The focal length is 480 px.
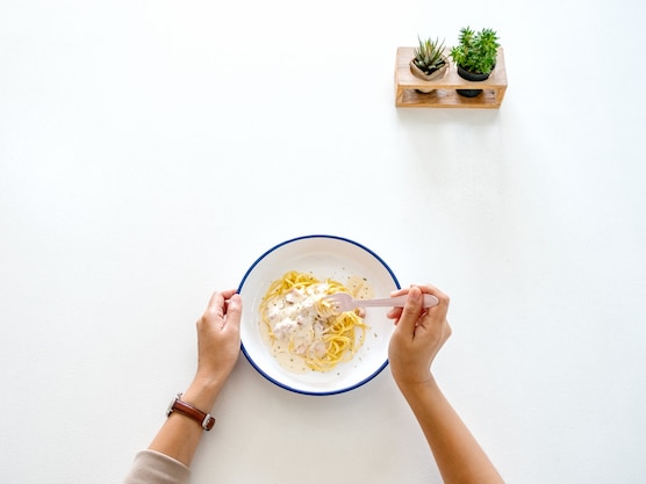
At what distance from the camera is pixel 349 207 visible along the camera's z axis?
3.90 ft

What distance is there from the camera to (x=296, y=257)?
43.8 inches

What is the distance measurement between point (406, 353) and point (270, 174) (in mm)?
566

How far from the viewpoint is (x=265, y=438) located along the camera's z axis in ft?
3.31

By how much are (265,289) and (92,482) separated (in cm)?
54

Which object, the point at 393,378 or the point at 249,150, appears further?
the point at 249,150

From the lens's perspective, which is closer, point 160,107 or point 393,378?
point 393,378

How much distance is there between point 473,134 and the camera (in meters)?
1.25

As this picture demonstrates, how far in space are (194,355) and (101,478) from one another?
306mm

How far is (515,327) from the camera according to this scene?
3.57 feet

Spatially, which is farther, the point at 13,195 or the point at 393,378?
the point at 13,195

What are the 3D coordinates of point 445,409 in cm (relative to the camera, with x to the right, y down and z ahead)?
(24, 33, 96)

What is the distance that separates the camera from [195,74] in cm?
134

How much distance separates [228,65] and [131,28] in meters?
0.32

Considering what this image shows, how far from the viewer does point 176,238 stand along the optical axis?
1177mm

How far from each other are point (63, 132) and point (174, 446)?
0.87m

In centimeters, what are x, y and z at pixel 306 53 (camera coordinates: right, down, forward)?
(-5, -53, 135)

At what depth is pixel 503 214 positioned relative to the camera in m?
1.18

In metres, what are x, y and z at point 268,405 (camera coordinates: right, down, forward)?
(-0.12, 0.35, 1.03)

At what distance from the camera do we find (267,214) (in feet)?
3.90

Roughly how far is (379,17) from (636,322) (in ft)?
3.37
